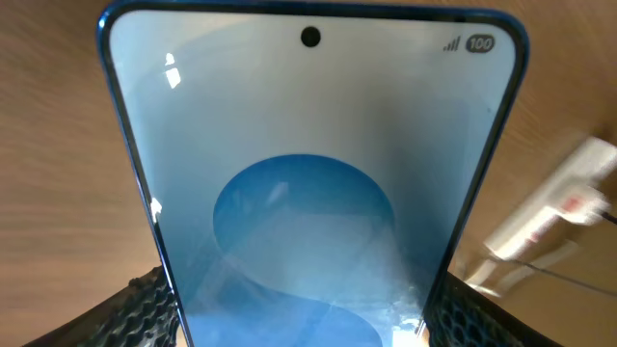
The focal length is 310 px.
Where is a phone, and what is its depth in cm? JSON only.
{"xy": [313, 112], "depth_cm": 5.9}
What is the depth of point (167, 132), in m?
0.062
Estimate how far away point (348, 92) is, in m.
0.057
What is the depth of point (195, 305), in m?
0.087
